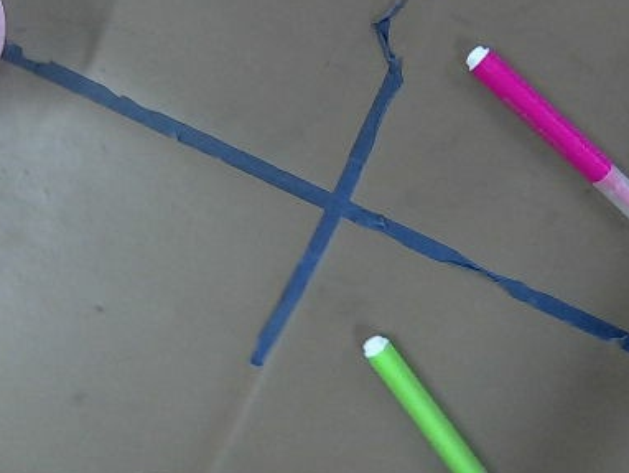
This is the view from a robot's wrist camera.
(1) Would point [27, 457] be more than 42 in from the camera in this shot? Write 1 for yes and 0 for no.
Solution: 0
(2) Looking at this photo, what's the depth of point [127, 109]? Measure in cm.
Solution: 42.0
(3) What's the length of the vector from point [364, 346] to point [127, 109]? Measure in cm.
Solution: 18.5
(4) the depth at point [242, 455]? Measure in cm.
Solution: 44.0
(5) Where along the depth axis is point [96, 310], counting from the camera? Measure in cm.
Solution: 43.3
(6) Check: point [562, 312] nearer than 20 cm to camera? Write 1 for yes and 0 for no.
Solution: 0
